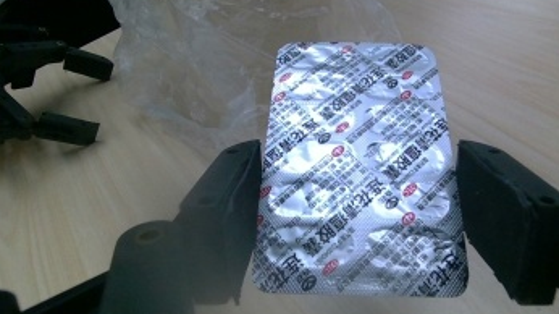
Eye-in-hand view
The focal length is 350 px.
Edge to edge, the foil blister pack @ [359, 235] spans 2 inches.
The depth of the foil blister pack @ [359, 235] is 3 inches.
